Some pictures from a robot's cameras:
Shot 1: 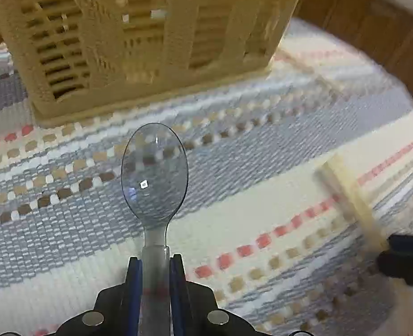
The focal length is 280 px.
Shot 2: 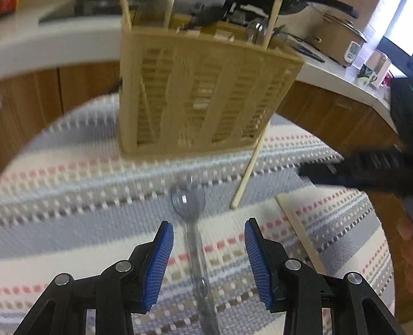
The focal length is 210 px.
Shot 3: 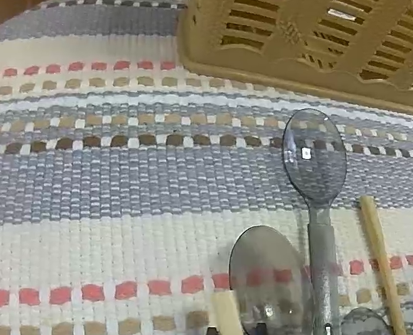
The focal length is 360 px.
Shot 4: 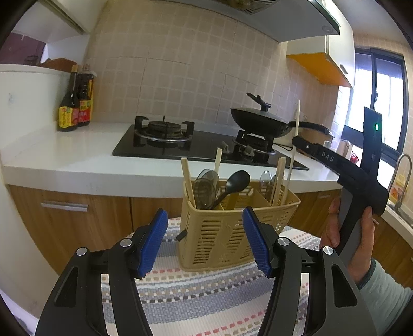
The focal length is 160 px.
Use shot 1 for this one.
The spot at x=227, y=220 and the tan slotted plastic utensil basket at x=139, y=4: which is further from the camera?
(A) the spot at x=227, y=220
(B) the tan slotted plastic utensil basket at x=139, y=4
A

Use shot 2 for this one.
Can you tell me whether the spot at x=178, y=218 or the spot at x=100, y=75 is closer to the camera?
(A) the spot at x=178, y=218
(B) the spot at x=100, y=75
A

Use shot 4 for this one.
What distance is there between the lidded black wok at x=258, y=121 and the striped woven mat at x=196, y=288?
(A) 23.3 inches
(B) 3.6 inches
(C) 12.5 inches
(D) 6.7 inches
A

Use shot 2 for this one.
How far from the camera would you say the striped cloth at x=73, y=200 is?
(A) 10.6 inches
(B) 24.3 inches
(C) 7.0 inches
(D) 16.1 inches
C

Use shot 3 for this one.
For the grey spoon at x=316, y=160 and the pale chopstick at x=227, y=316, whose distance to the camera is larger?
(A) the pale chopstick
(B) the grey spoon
B

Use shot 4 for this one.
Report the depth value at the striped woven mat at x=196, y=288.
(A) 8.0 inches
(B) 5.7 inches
A

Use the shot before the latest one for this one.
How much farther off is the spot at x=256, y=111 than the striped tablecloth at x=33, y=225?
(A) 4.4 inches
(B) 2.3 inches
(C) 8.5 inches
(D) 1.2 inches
B

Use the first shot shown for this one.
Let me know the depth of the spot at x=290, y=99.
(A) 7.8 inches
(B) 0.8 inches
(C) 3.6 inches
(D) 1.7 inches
A

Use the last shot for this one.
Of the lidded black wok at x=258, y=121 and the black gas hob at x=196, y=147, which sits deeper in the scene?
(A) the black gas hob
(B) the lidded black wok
B

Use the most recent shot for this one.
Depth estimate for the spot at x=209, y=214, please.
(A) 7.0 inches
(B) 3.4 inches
A

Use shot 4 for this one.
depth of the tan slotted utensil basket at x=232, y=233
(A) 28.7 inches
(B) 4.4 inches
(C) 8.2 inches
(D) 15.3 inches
C

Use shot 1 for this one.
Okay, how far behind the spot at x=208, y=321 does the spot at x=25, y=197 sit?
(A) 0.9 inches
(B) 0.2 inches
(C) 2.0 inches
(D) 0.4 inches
C

